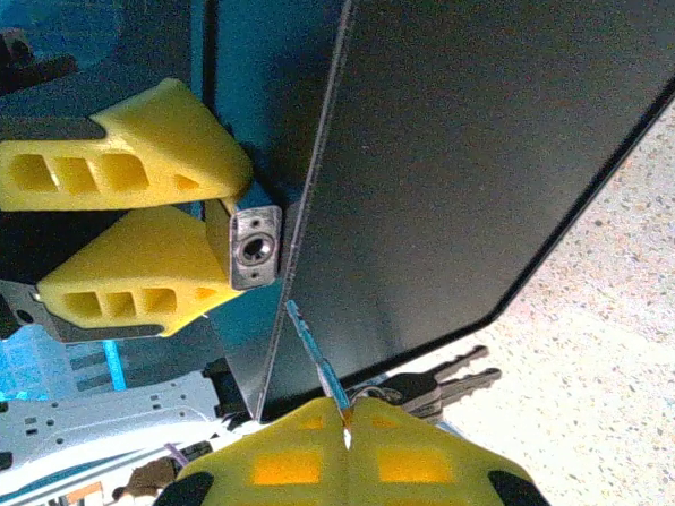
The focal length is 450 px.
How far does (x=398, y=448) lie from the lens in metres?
0.070

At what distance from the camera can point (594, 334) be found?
23.7cm

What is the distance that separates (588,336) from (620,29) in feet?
0.542

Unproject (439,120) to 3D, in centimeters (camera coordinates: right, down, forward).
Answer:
(2.8, -3.6, 11.9)

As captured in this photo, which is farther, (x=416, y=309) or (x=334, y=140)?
(x=416, y=309)

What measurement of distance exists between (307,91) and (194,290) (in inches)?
2.84

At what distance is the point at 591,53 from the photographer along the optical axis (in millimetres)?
135

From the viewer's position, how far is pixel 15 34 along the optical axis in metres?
0.145

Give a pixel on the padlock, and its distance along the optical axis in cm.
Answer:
[253, 247], 12.8 cm

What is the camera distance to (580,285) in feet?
0.784

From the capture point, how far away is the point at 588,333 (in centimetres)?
24.0

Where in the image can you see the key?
[317,361]

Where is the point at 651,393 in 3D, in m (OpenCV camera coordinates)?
(0.157, 0.070, 0.216)

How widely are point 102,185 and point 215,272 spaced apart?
0.040m

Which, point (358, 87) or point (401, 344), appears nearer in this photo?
point (358, 87)

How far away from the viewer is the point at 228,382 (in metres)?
0.510

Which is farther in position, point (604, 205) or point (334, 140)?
point (604, 205)

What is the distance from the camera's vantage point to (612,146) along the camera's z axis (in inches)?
7.83

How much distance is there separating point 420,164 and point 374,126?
26 mm
